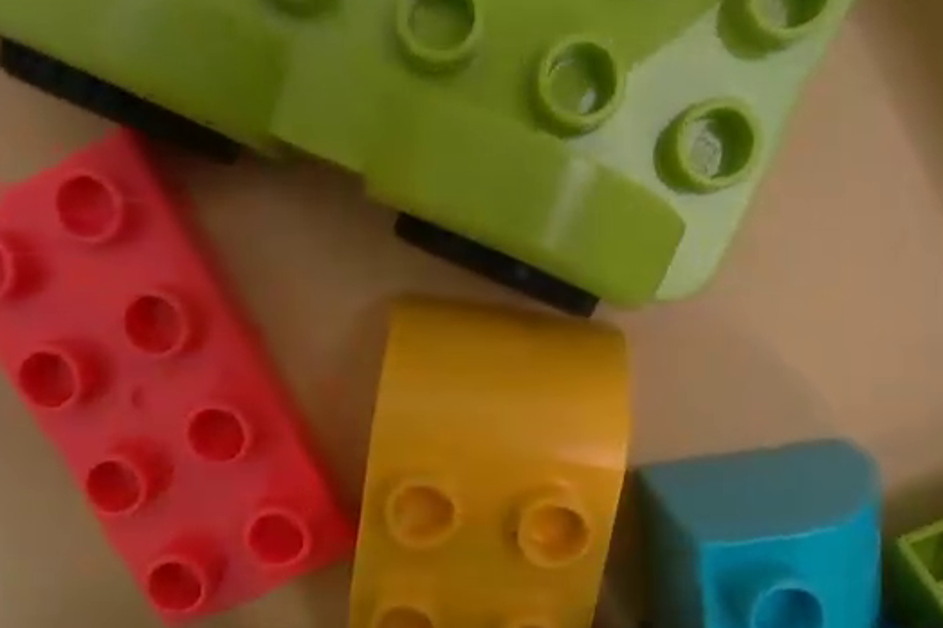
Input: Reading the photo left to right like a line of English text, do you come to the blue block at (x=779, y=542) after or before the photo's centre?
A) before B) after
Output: B
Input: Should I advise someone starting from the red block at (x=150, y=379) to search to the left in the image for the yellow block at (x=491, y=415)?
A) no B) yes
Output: A
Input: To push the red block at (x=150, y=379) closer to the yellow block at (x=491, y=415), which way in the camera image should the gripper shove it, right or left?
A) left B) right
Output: B
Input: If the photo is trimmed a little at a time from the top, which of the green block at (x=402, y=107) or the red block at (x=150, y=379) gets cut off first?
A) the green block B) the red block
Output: A
